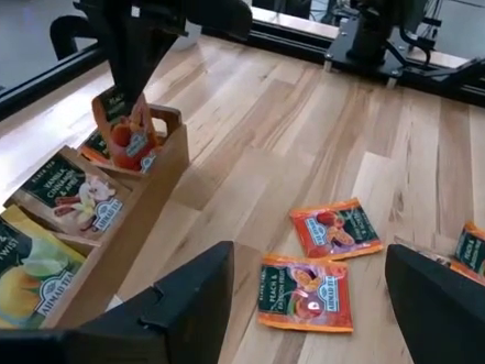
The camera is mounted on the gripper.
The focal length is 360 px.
Question: Starting at the orange-red tea packet at pixel x=302, y=290 in the picture, which horizontal direction leads toward the yellow tea packet at pixel x=2, y=277, right or left?
Answer: left

Question: Suppose a caption reads 'the orange-red tea packet at pixel x=302, y=290 appears on the right side of the yellow tea packet at pixel x=2, y=277'. Is the caption in error?
Answer: no

